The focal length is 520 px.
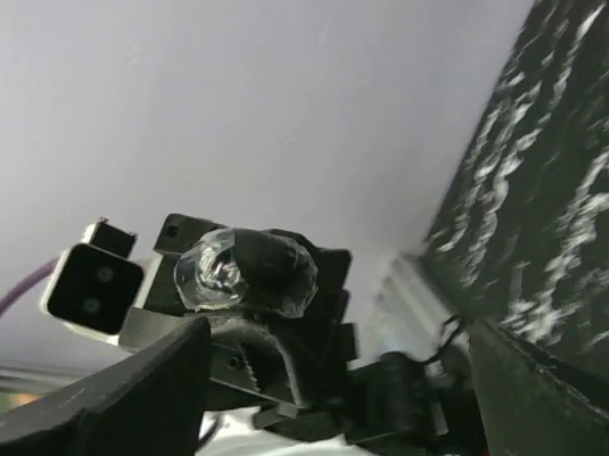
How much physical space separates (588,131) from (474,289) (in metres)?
0.20

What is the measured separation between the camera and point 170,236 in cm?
27.1

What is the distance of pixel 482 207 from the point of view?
1.944 ft

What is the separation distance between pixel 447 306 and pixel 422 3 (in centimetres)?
36.2

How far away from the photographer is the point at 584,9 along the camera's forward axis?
1.691ft

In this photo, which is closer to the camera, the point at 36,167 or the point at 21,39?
the point at 21,39

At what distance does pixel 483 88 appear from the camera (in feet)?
2.13

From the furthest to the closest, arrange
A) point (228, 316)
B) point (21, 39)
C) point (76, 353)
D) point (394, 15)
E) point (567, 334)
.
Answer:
point (76, 353), point (394, 15), point (21, 39), point (567, 334), point (228, 316)

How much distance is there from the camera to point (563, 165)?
1.598 feet

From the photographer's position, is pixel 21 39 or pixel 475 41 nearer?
pixel 21 39

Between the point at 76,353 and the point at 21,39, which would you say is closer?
the point at 21,39

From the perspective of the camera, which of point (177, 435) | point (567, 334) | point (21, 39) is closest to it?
point (177, 435)

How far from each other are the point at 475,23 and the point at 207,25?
0.32m

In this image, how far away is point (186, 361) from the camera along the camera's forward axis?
0.410ft

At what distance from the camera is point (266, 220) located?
27.62 inches

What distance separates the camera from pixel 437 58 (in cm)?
64.9

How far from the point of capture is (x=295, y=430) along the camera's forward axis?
0.38 metres

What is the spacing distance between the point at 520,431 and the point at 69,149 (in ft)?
2.04

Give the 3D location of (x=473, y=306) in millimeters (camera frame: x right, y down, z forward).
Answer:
(188, 88, 563)

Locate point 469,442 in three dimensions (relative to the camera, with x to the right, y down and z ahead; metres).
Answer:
(0.147, 0.192, 0.443)

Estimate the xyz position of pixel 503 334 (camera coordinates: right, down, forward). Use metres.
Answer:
(0.047, 0.025, 0.119)

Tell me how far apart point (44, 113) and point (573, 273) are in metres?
0.57

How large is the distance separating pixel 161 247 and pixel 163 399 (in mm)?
166
